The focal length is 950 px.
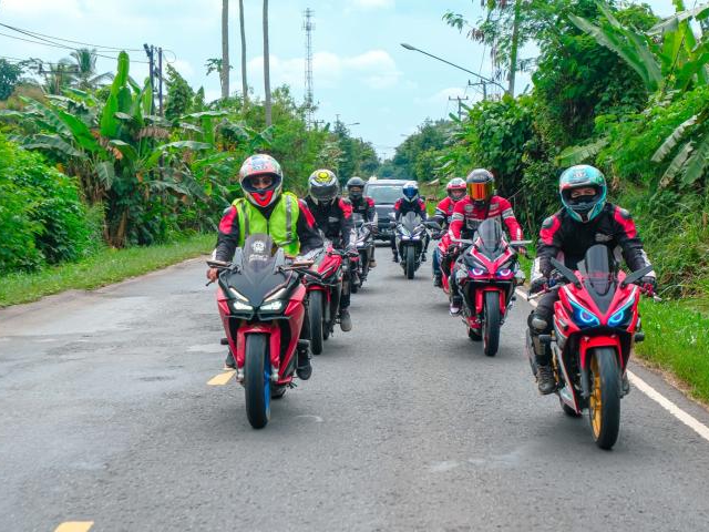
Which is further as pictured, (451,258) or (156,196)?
(156,196)

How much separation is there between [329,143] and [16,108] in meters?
34.2

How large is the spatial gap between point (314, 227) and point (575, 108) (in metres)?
15.4

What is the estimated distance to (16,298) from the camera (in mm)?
14077

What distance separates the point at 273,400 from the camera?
300 inches

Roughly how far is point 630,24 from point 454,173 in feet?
70.6

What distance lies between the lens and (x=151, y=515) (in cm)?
475

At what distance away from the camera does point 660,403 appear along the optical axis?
7.54 metres

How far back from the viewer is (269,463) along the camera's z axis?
573 cm

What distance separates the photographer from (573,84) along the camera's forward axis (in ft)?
72.4

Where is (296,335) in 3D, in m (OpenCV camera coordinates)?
(-0.41, 0.49, 6.79)

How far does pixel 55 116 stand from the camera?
2375 centimetres

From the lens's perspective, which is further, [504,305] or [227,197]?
[227,197]

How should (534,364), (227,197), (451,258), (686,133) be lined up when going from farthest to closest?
(227,197) > (686,133) > (451,258) > (534,364)

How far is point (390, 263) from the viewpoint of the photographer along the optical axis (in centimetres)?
2318

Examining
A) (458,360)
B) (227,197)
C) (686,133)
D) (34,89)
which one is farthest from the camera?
(34,89)

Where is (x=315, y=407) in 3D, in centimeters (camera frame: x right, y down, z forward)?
(-30, 109, 737)

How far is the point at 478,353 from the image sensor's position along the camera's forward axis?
33.2 ft

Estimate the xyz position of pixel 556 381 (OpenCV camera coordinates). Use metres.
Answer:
(1.46, 0.83, 6.85)

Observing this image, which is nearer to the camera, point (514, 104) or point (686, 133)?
point (686, 133)

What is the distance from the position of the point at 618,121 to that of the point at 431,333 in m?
11.2

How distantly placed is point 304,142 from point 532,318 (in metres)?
43.8

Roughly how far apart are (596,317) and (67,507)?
10.9 ft
